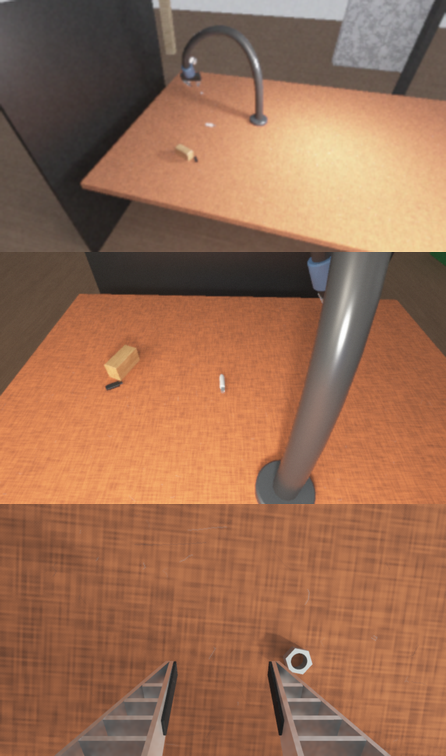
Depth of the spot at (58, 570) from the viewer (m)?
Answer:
around 0.155 m
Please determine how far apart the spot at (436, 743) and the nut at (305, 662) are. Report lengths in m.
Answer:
around 0.095 m
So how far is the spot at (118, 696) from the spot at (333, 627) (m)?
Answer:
around 0.123 m
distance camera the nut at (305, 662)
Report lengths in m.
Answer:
around 0.163 m
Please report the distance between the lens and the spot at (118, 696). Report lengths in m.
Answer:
around 0.163 m
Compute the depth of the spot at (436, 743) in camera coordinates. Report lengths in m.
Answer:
around 0.177 m
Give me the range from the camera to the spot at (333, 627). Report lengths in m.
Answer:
around 0.166 m
